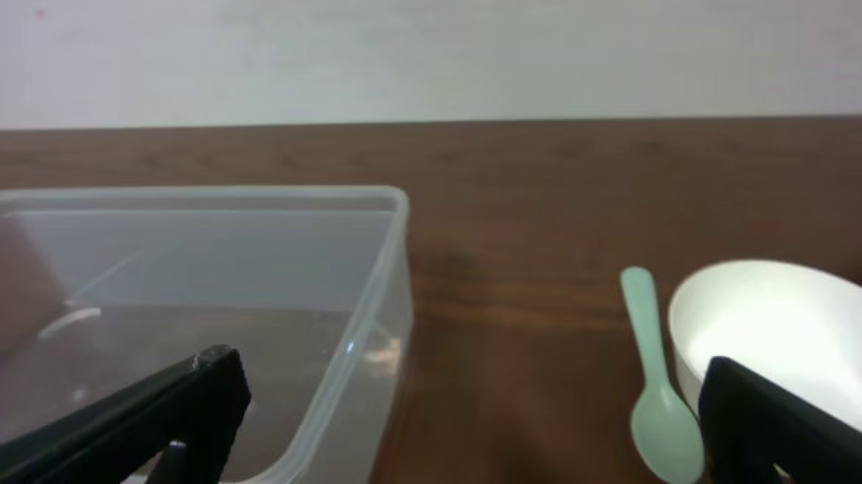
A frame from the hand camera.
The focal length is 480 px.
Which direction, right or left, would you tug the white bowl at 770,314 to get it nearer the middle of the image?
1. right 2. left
2
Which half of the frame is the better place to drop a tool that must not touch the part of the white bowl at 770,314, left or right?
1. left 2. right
1
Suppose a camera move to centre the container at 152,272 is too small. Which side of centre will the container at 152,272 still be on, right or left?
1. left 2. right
1
